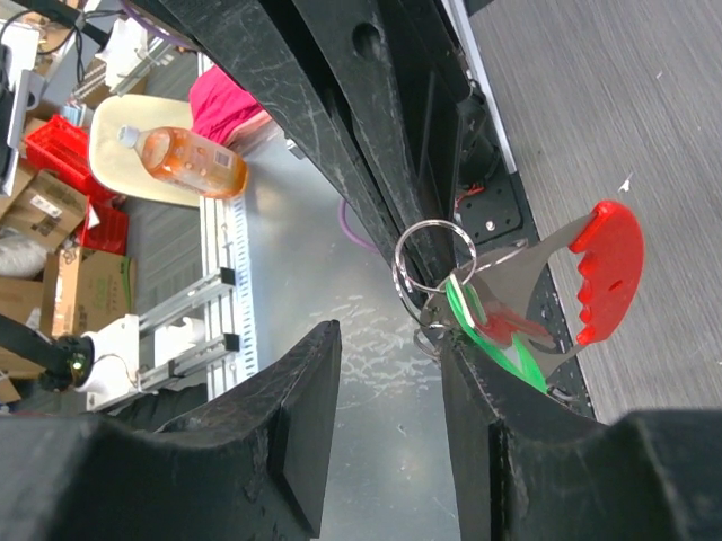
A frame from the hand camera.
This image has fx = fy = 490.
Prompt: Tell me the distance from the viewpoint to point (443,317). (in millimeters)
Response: Depth: 144 millimeters.

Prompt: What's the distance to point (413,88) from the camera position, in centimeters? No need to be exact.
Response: Roughly 16 centimeters from the viewpoint.

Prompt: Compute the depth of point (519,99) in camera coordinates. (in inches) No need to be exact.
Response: Approximately 23 inches.

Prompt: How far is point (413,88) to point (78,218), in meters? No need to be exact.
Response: That's roughly 2.93 meters.

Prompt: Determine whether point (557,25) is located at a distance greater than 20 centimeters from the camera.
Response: yes

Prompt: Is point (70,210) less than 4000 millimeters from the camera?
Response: yes

